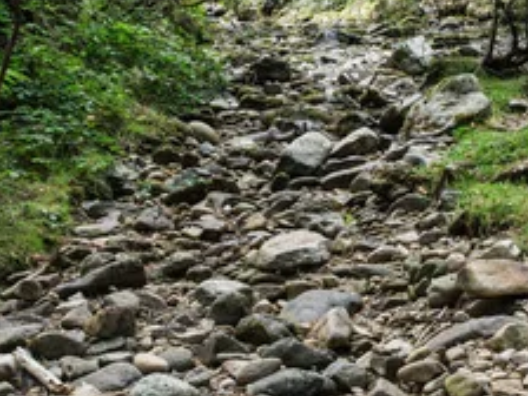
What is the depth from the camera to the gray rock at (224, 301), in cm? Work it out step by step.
Opposite edges: (196, 298), (252, 298)
True size across the view ≈ 29.6 cm
Size in the image = 252 - 196 = 56 px
Focal length ≈ 980 px
Depth = focal length × true size / size in the image = 980 × 29.6 / 56 = 518.0 cm
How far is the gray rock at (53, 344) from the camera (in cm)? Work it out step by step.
Opposite edges: (27, 347), (85, 345)
True size across the view ≈ 27.5 cm
Size in the image = √((85 - 27)² + (347 - 345)²) = 58 px
Depth = focal length × true size / size in the image = 980 × 27.5 / 58 = 464.7 cm
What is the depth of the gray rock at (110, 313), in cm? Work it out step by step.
Opposite edges: (87, 326), (137, 325)
True size across the view ≈ 25.1 cm
Size in the image = √((137 - 87)² + (326 - 325)²) = 50 px
Depth = focal length × true size / size in the image = 980 × 25.1 / 50 = 492.0 cm
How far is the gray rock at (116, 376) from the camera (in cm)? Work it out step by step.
Opposite edges: (86, 378), (140, 377)
True size across the view ≈ 24.3 cm
Size in the image = √((140 - 86)² + (378 - 377)²) = 54 px
Depth = focal length × true size / size in the image = 980 × 24.3 / 54 = 441.0 cm
